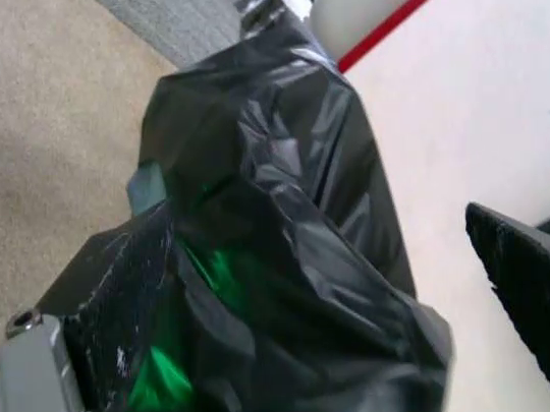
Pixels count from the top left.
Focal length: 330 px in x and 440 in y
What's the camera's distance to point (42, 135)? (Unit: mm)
About 383 millimeters.
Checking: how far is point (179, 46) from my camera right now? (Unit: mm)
About 673 millimeters.
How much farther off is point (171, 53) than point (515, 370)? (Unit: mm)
About 205 millimeters.
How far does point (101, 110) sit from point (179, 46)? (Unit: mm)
About 259 millimeters.
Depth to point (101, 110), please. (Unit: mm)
About 463 millimeters.
